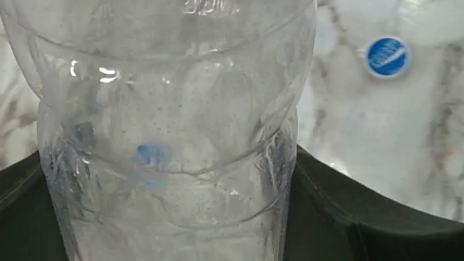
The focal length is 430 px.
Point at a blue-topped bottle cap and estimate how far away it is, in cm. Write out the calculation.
Pixel: (388, 54)
Edge pixels: (387, 36), (387, 77)
Apparent size = 77 - 36 = 41 px
Actual size ≈ 2.7 cm
Depth = focal length * actual size / apparent size = 430 * 2.7 / 41 = 28.3 cm
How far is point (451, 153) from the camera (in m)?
0.266
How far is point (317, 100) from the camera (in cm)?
31.2
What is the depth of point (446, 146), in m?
0.268
